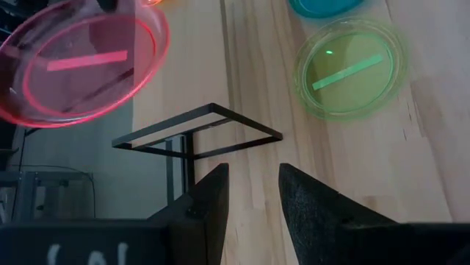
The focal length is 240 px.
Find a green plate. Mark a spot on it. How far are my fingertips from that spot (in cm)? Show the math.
Where the fingertips would meet: at (258, 176), depth ≈ 11.0 cm
Green plate: at (351, 59), depth ≈ 35.0 cm
Forward = object depth - fingertip depth = 35.0 - 11.0 = 24.0 cm
Right of the fingertips ≈ 16.0 cm
Down from the fingertips ≈ -13.0 cm
Distance = sqrt(forward^2 + right^2 + down^2) = sqrt(24.0^2 + 16.0^2 + (-13.0)^2) = 31.6 cm
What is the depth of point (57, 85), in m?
0.218
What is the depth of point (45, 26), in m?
0.241
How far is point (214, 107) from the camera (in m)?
0.251
